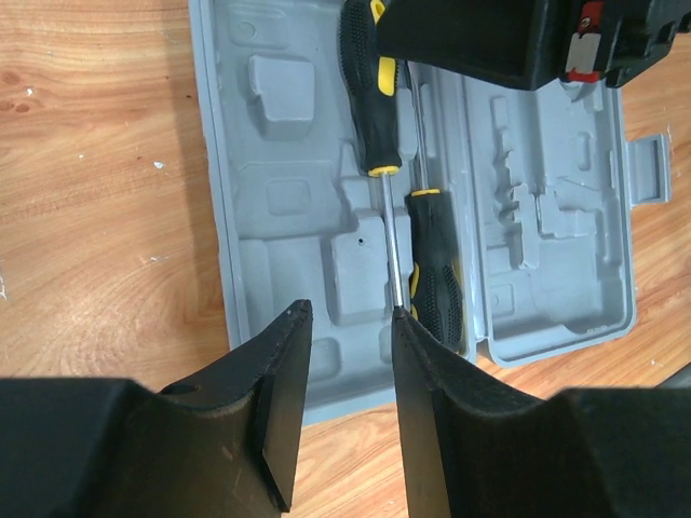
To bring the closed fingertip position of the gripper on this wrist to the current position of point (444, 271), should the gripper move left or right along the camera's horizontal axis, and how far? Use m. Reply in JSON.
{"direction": "right", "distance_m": 0.045}

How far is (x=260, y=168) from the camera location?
189 mm

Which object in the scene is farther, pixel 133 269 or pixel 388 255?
pixel 388 255

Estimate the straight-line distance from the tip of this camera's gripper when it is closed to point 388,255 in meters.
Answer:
0.060

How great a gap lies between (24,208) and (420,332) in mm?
156

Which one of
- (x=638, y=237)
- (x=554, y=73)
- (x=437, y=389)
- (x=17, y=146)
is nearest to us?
(x=437, y=389)

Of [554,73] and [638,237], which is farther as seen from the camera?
[638,237]

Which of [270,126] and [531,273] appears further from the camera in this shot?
[531,273]

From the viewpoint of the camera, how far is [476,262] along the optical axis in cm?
21.8

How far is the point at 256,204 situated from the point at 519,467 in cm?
16.4

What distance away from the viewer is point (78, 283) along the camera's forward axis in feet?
0.548

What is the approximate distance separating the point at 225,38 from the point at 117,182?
0.255 feet

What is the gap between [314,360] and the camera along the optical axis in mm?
196

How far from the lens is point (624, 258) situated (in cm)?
26.6

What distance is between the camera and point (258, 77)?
0.577 ft

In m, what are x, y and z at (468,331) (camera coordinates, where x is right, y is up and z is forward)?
(0.059, -0.035, 0.215)

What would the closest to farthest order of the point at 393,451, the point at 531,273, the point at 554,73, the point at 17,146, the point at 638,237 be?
1. the point at 554,73
2. the point at 17,146
3. the point at 393,451
4. the point at 531,273
5. the point at 638,237

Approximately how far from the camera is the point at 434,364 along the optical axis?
0.093 metres

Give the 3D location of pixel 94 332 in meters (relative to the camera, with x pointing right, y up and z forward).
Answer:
(-0.105, -0.028, 0.169)

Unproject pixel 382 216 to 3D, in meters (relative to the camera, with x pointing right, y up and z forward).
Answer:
(0.015, 0.023, 0.206)

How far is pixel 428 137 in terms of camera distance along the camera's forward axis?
0.208 metres

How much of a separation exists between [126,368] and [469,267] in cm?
16.4

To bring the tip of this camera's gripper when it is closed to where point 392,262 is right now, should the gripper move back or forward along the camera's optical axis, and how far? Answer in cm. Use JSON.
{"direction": "forward", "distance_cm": 5.2}

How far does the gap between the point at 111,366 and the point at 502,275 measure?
0.203 meters

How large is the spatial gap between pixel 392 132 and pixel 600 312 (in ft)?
0.624

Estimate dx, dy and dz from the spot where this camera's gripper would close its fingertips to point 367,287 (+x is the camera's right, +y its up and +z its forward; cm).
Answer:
(0.8, 0.7, 4.8)

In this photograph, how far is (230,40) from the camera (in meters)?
0.184
